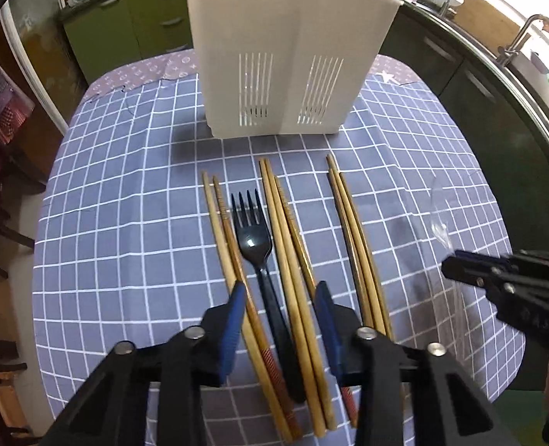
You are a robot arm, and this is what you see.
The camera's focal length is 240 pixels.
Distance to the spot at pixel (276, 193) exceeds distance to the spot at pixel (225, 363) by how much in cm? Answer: Something like 13.2 centimeters.
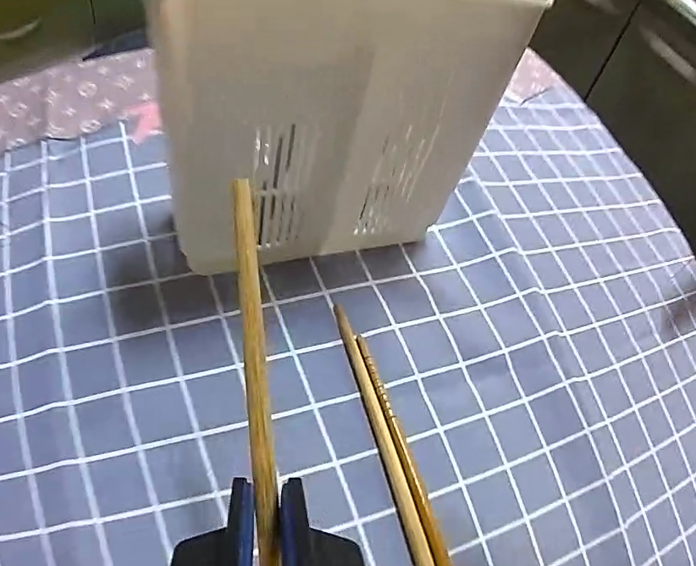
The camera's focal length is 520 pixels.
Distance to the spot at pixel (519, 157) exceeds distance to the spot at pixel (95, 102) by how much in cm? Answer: Something like 4.8 centimeters.
